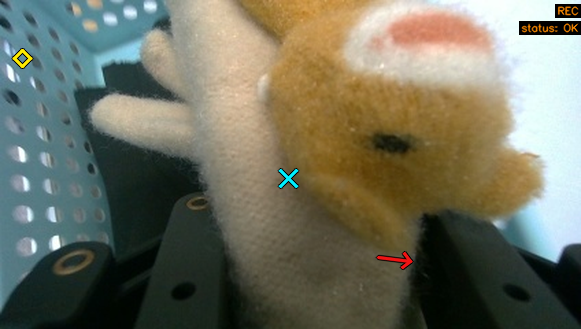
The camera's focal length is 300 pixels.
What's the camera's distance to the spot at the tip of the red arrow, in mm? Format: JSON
{"result_mm": 68}

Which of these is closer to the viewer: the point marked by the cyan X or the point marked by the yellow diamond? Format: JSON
{"result": "point marked by the cyan X"}

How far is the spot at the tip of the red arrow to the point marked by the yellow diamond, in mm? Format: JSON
{"result_mm": 217}

